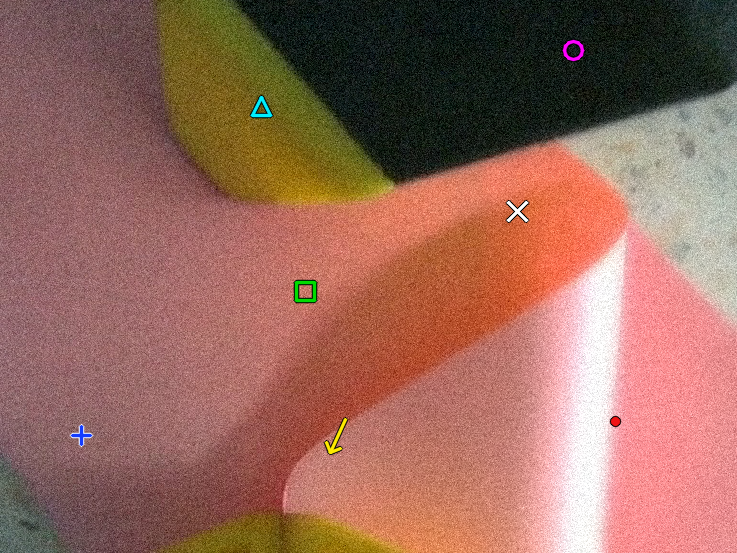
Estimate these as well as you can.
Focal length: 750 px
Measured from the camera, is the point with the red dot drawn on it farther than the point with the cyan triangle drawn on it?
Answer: yes
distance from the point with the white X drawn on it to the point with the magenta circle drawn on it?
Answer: 2.3 inches
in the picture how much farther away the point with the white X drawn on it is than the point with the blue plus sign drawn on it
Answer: 0.9 inches behind.
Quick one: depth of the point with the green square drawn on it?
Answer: It's roughly 4.4 inches from the lens.
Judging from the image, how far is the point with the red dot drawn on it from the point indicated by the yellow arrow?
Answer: 1.8 inches
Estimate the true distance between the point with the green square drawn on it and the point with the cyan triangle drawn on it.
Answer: Around 1.5 inches, point to point.
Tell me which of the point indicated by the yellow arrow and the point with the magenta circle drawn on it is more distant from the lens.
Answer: The point indicated by the yellow arrow, I'd say.
